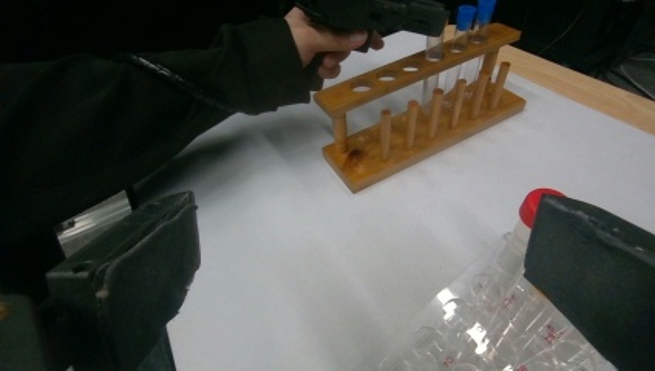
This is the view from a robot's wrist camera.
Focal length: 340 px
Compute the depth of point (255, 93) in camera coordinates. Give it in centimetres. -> 32.6 cm
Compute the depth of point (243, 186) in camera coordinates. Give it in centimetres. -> 36.6 cm
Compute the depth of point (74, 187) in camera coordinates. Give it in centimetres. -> 28.2 cm
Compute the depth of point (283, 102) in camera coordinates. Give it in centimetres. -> 34.4 cm
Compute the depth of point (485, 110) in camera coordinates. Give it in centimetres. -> 38.5 cm
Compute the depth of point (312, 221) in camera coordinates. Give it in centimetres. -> 32.3 cm
